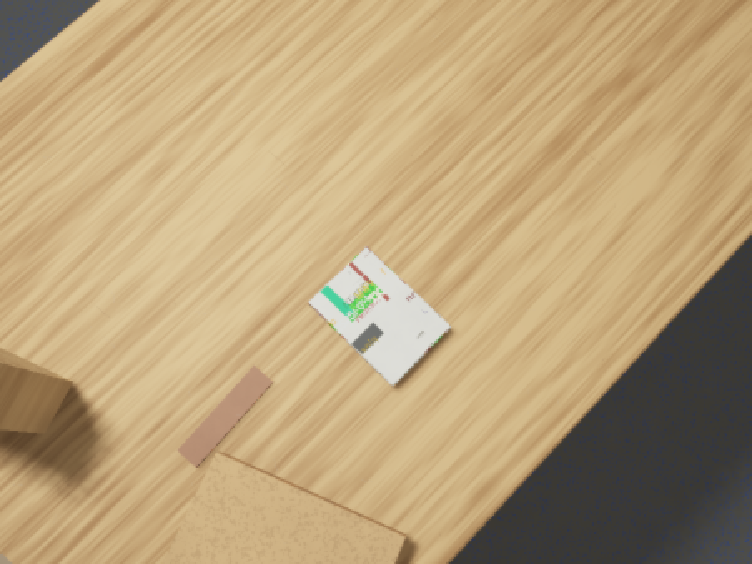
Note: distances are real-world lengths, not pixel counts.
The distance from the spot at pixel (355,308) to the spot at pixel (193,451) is 16.7 centimeters.
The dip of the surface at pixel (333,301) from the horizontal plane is 0°.
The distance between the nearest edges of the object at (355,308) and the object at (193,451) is 6.3 centimeters.
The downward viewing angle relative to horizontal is 76°.
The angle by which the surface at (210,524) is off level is 0°.
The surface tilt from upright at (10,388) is 0°.
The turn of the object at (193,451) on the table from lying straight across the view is 49°.
